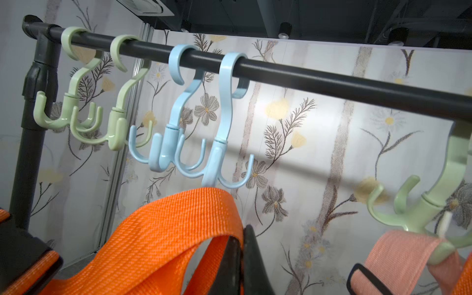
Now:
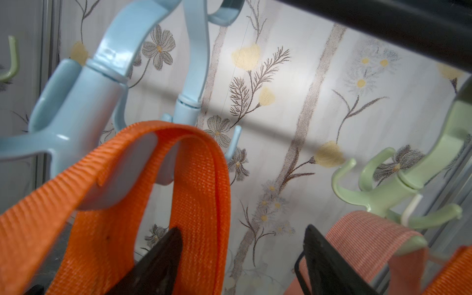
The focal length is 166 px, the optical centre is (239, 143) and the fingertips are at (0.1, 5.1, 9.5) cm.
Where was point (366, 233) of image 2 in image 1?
[403, 246]
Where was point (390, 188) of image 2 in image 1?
[419, 208]
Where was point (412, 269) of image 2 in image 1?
[450, 273]
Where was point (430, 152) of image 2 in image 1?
[441, 175]
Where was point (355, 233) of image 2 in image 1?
[393, 248]
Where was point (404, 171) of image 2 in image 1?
[426, 193]
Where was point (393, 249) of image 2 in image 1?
[426, 255]
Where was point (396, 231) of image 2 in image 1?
[427, 240]
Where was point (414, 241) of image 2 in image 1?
[443, 246]
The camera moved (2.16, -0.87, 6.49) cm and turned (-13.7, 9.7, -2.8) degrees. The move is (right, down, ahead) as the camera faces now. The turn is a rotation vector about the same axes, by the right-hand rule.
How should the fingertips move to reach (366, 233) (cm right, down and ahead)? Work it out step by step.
In image 1: (403, 246)
Lens distortion: small
Without the rotation = (403, 246) rotated by (13.7, -9.7, 2.8) degrees = (339, 194)
Parallax in y = 194 − 233 = -39 px
Pixels from centre = 194 − 143 = 51 px
Depth = (focal length × move down − pixels from centre × move ahead) ÷ parallax = (166 × (-0.87) − 51 × 6.49) ÷ (-39) = (-144.42 − 330.99) ÷ (-39) = -475.41 ÷ (-39) = 12.2 cm
Right of the camera ≈ 9.4 cm
Down from the camera ≈ 6.2 cm
From the fingertips = (right, down, depth) − fingertips = (9.4, 6.2, 12.2) − (0.1, 5.1, 9.5) = (9.3, 1.1, 2.7) cm
Would the fingertips close on that exact spot? no
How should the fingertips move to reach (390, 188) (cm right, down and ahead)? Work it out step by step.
In image 1: (419, 208)
Lens distortion: small
Without the rotation = (419, 208) rotated by (13.7, -9.7, 2.8) degrees = (357, 166)
Parallax in x = 357 − 390 = -33 px
Pixels from centre = 357 − 239 = 118 px
Depth = (focal length × move right − pixels from centre × move ahead) ÷ parallax = (166 × 2.16 − 118 × 6.49) ÷ (-33) = (358.56 − 765.82) ÷ (-33) = -407.26 ÷ (-33) = 12.3 cm
Right of the camera = (x − centre x) × depth ÷ focal length = (390 − 239) × 12.3 ÷ 166 = 11.2 cm
Down from the camera = (y − centre y) × depth ÷ focal length = (188 − 143) × 12.3 ÷ 166 = 3.3 cm
From the fingertips = (right, down, depth) − fingertips = (11.2, 3.3, 12.3) − (0.1, 5.1, 9.5) = (11.1, -1.8, 2.8) cm
Would the fingertips close on that exact spot? no
